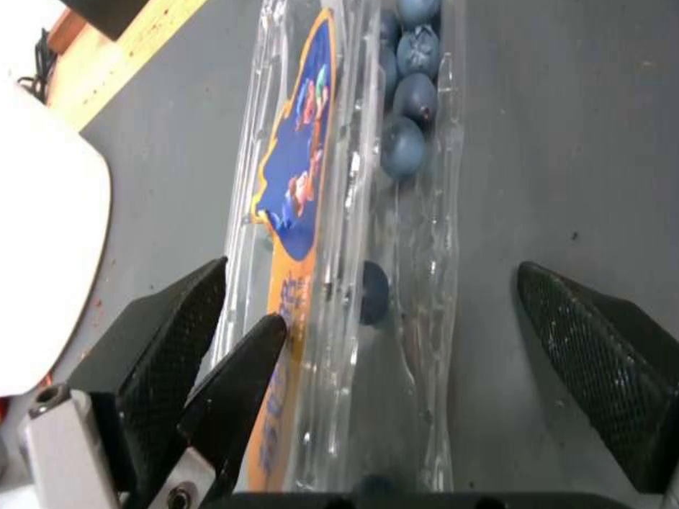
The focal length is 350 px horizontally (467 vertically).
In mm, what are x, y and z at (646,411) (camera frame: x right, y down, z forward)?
(63, 24, 71)

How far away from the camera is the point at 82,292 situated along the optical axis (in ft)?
0.966

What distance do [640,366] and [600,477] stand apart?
0.152ft

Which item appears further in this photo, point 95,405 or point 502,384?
point 502,384

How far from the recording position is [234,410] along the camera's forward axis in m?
0.101

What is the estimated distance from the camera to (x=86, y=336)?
0.295 m

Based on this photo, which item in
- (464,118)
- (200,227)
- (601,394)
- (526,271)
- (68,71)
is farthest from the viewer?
(68,71)

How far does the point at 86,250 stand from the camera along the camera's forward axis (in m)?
0.296

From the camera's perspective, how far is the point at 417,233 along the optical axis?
0.153 meters

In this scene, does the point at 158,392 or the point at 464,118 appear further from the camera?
the point at 464,118

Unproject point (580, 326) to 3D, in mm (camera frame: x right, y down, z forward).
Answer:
(63, 14, 91)

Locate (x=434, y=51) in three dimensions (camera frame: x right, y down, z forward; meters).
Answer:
(0.043, -0.069, 0.157)

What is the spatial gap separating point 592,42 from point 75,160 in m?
0.362

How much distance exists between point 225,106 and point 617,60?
0.764 feet

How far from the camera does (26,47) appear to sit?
630 millimetres

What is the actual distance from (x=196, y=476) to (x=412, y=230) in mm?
108

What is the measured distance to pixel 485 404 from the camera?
0.405 feet

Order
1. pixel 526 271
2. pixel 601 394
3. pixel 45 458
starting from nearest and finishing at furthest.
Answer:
pixel 45 458 → pixel 601 394 → pixel 526 271

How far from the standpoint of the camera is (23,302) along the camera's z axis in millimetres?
260

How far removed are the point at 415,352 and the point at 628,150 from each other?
0.092m

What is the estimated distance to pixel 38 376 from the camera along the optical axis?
0.291 meters

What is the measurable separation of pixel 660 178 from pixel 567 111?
0.035 m
